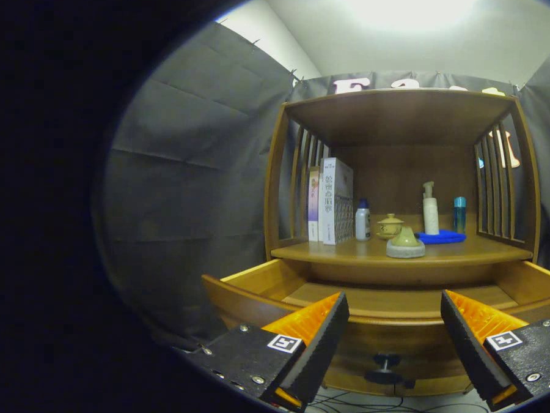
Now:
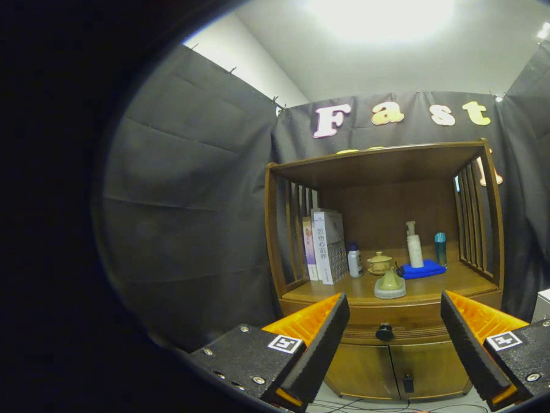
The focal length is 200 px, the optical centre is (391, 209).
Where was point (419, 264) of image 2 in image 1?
[435, 231]
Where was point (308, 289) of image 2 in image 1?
[305, 249]
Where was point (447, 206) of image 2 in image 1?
[468, 173]
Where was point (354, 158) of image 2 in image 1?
[374, 97]
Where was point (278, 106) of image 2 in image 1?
[296, 78]
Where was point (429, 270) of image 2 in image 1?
[446, 236]
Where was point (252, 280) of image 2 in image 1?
[246, 246]
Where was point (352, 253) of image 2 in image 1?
[361, 211]
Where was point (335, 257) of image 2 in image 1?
[341, 213]
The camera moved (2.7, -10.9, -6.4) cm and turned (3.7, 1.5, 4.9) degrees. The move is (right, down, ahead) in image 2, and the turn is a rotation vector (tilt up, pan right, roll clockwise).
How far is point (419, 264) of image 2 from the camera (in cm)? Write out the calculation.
Same point in image 1: (435, 231)
Lens distortion: too large to triangulate
Depth by eye ≈ 63.2 cm
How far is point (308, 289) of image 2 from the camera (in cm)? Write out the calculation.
Same point in image 1: (305, 249)
Lens distortion: too large to triangulate
Depth by eye ≈ 47.8 cm
